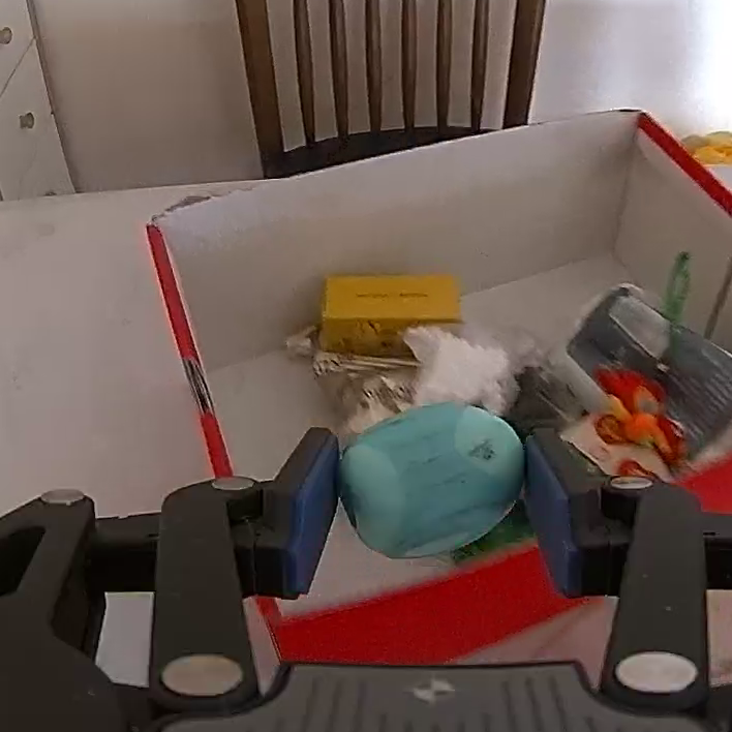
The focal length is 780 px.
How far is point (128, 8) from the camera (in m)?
1.073
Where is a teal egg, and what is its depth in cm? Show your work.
Location: (429, 480)
Opposite edges: (347, 513), (521, 444)
Size in the image = √((521 − 347)² + (513 − 444)²) = 187 px
True size ≈ 3.4 cm
Distance from the camera = focal length × true size / size in the image = 780 × 3.4 / 187 = 14.2 cm
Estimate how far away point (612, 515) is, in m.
0.099
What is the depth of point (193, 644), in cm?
6.5
